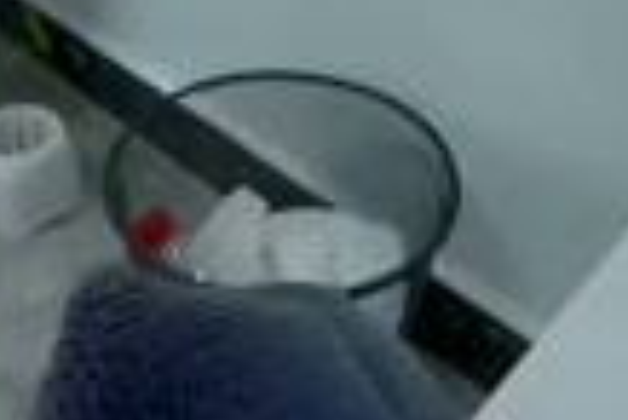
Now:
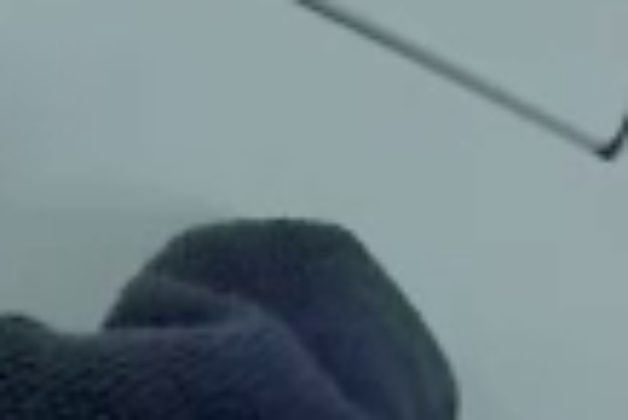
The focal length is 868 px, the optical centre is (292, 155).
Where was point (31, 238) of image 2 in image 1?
out of view
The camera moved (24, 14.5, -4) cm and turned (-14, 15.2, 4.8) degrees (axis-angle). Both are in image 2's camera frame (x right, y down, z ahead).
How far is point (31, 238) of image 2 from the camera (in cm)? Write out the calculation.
Match in image 1: out of view, so can't triangulate
Depth by eye ≈ 14.6 cm
